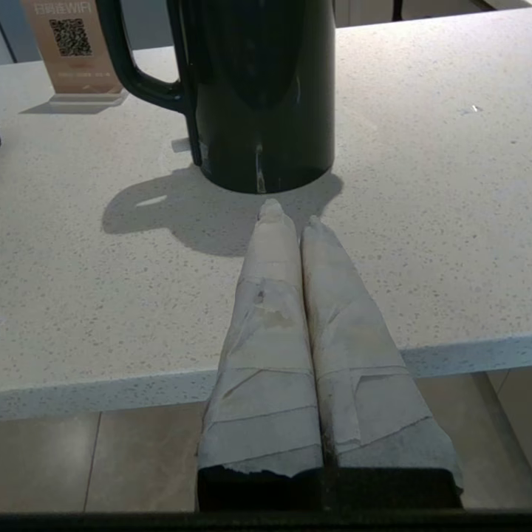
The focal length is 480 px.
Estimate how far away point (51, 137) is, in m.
0.556
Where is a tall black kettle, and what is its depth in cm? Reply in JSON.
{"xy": [263, 89], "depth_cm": 37.8}
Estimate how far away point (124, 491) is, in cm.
109.2
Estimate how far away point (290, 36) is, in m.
0.355
